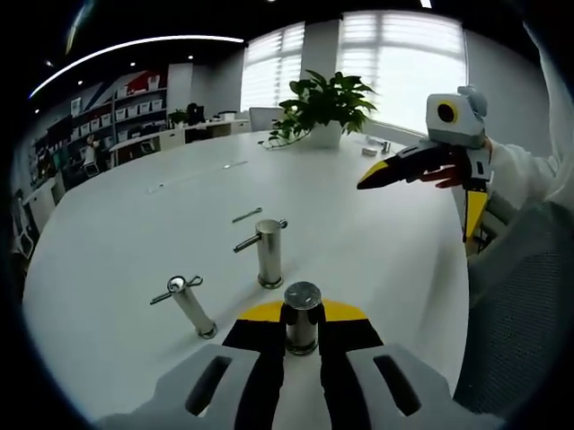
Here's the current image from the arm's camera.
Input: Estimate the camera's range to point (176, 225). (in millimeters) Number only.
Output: 252
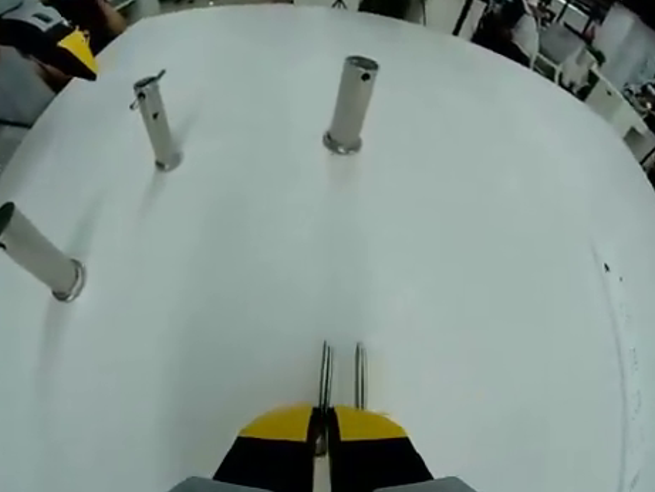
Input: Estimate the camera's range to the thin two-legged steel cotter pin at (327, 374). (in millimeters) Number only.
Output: 123
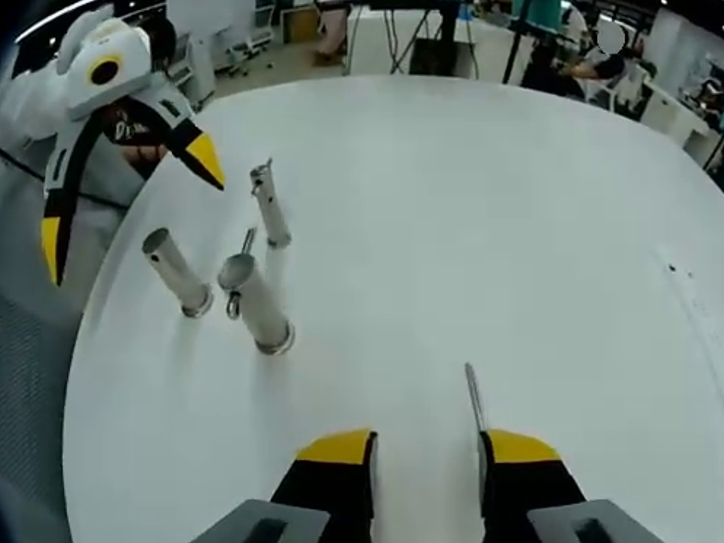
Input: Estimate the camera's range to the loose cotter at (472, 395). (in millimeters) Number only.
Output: 152
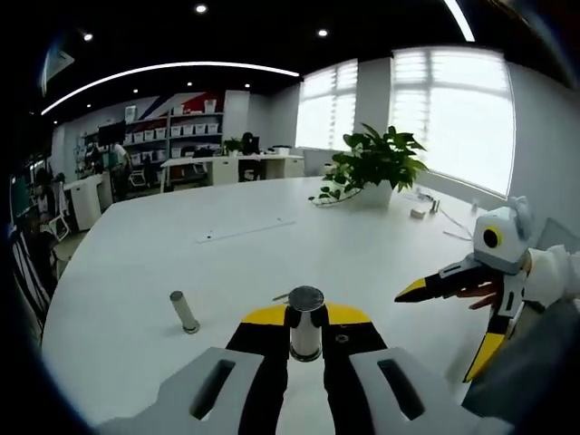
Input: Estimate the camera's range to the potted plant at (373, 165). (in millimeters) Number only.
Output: 718
